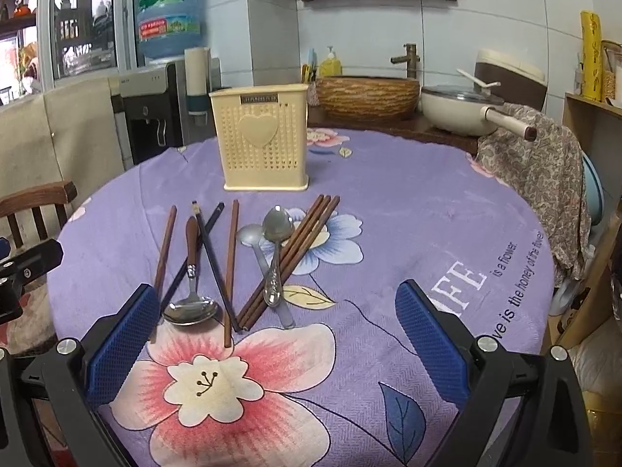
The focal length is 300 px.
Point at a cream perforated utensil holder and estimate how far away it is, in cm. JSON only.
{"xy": [261, 124], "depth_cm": 41.3}
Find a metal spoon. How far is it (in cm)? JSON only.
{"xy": [194, 308], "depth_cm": 22.3}
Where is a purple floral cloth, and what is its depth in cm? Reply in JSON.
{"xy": [325, 408], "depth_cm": 14.6}
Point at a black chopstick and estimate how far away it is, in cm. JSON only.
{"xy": [197, 211], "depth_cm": 38.2}
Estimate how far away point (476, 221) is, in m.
0.313
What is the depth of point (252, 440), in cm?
13.0
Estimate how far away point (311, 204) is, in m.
0.408
